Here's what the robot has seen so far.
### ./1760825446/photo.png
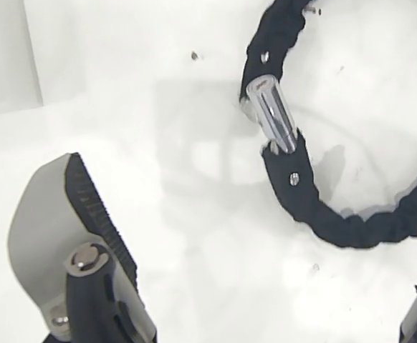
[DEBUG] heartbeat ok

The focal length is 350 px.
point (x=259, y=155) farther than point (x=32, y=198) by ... 5.5 in
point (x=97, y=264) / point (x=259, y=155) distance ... 6.4 in
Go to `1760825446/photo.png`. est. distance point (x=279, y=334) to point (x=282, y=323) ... 0.4 in
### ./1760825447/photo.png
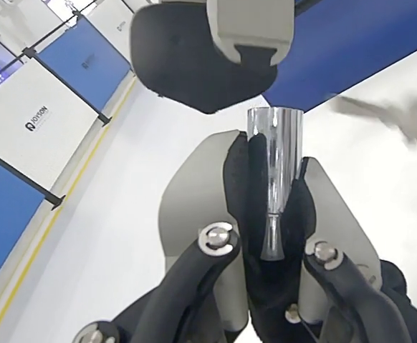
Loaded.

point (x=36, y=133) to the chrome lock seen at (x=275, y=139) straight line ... 161.7 in
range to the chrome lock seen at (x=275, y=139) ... 4.2 in
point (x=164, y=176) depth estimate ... 96.1 in
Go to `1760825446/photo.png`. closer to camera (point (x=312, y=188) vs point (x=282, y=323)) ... point (x=312, y=188)
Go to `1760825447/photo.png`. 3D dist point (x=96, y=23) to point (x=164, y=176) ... 140.3 in
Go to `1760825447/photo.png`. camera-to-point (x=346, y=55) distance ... 24.9 in
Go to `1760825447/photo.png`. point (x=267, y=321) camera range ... 4.3 in
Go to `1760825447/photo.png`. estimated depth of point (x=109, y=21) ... 205.5 in
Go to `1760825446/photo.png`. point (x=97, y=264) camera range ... 3.5 in
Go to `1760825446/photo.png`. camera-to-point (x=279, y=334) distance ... 10.3 in
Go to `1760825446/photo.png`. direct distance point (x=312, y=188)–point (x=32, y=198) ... 6.5 in
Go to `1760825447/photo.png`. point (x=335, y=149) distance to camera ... 20.6 in
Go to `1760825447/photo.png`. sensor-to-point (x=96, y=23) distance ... 198.1 in
